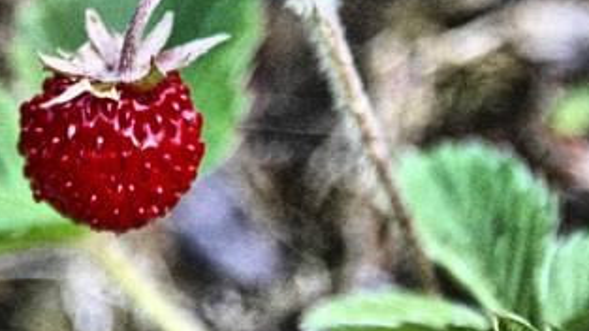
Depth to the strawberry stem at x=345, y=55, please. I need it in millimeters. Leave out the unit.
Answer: 139
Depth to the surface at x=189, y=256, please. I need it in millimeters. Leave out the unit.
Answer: 187
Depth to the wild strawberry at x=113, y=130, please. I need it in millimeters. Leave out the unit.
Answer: 130
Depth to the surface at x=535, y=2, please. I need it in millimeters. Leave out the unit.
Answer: 189
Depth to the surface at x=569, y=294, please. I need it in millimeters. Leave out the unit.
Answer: 147
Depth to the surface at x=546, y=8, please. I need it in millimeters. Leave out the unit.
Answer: 188
